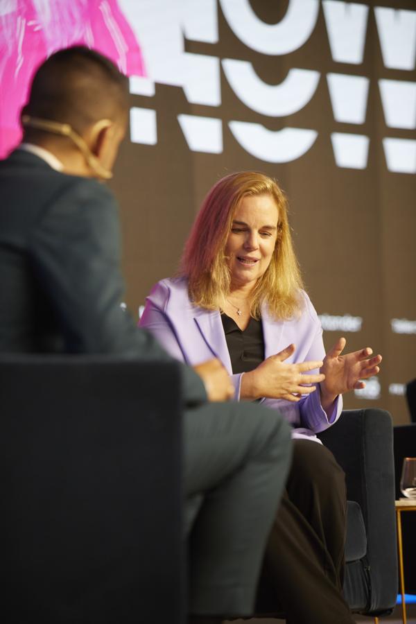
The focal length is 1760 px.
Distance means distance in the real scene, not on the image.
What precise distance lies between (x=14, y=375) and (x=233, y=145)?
6.97m

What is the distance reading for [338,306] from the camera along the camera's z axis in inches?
395

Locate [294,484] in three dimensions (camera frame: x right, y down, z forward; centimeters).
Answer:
(23, 45, 460)

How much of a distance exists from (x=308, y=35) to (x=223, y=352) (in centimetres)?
521

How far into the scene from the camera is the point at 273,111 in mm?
9805

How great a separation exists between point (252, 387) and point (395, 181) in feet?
19.6

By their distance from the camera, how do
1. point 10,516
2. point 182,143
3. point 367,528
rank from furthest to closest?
point 182,143 > point 367,528 > point 10,516

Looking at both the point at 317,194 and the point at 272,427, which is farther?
the point at 317,194

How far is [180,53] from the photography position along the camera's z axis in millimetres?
9211

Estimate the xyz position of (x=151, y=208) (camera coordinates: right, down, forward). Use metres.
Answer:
(-0.29, -0.54, 9.15)

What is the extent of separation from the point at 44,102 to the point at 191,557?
82 centimetres

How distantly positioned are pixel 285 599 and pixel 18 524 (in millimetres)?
1726

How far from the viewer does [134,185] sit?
9078mm

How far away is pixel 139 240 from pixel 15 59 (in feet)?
4.21

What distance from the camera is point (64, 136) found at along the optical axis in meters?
3.01

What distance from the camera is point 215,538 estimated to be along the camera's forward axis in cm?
287

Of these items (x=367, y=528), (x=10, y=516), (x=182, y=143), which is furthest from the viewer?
(x=182, y=143)

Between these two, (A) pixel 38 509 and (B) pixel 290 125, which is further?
(B) pixel 290 125

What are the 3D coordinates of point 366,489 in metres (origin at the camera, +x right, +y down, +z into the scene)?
(0.48, 0.53, 5.28)

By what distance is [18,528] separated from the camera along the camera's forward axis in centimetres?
260

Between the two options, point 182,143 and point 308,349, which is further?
point 182,143

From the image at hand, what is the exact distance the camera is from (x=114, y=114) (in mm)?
3109

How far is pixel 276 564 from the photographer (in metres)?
4.22
